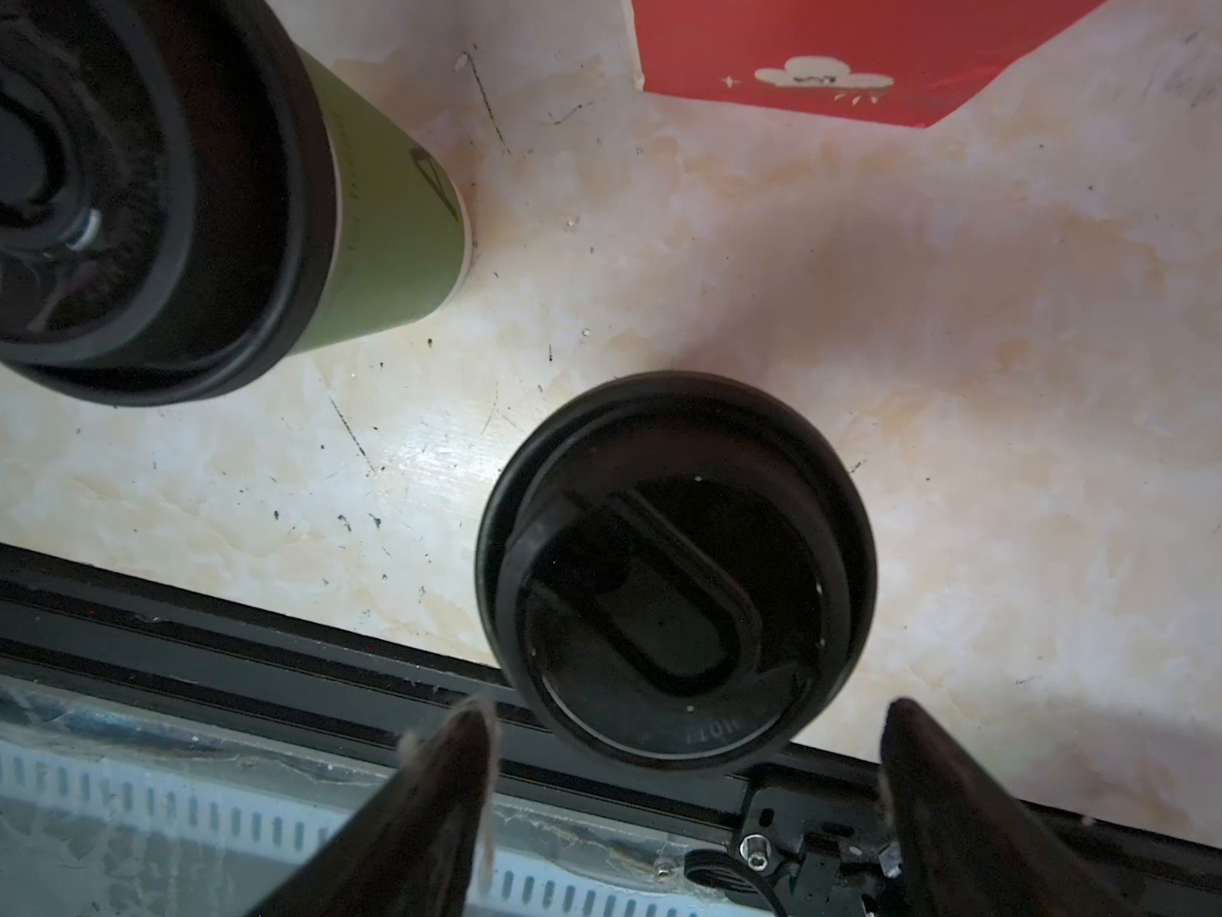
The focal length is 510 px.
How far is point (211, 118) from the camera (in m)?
0.088
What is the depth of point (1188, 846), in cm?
25.9
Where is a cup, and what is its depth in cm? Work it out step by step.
Location: (676, 571)
Endpoints: (542, 423), (811, 721)
Size in the image = √((811 - 542)² + (721 - 423)²) = 401 px
Physical size ≈ 8.1 cm
Depth = focal length × physical size / size in the image = 510 × 8.1 / 401 = 10.3 cm
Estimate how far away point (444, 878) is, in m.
0.080
